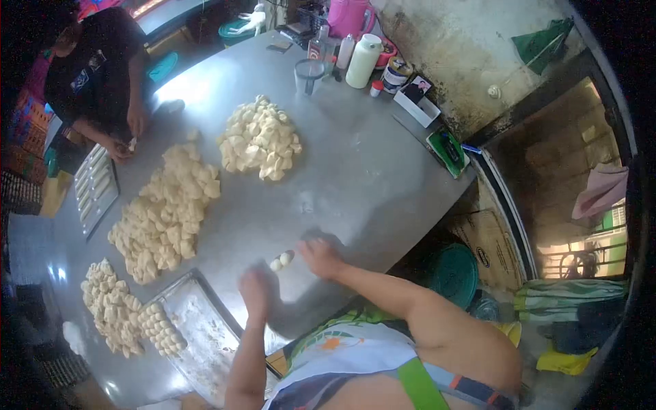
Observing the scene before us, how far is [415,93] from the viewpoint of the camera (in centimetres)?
71.2

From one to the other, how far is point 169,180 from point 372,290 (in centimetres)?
67.2

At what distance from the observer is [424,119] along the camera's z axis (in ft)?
2.39

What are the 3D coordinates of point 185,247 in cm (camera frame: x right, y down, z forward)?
(-40.8, 11.9, 52.7)

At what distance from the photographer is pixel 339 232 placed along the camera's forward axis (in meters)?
0.63

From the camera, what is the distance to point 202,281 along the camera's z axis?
1.706 ft

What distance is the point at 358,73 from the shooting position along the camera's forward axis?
0.68 metres

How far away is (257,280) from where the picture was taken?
0.51 metres

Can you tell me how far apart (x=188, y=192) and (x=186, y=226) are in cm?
10.2

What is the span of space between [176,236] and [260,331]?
0.36m

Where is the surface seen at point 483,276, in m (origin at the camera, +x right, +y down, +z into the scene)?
(0.959, 0.405, 0.924)

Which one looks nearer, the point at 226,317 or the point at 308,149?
the point at 226,317

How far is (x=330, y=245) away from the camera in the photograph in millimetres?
562

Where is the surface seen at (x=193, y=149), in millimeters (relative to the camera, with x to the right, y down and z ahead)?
(-428, -197, 589)

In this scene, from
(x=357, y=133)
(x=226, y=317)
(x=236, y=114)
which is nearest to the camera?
(x=226, y=317)

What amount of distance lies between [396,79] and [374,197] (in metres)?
0.50

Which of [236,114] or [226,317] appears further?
[236,114]

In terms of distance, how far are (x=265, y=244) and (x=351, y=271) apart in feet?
0.88

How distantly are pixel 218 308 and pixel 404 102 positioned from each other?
3.244 ft

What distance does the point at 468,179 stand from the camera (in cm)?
75.2

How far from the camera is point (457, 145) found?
28.55 inches

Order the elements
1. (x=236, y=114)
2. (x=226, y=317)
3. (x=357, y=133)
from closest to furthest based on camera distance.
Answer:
(x=226, y=317) → (x=236, y=114) → (x=357, y=133)

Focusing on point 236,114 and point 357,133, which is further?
point 357,133
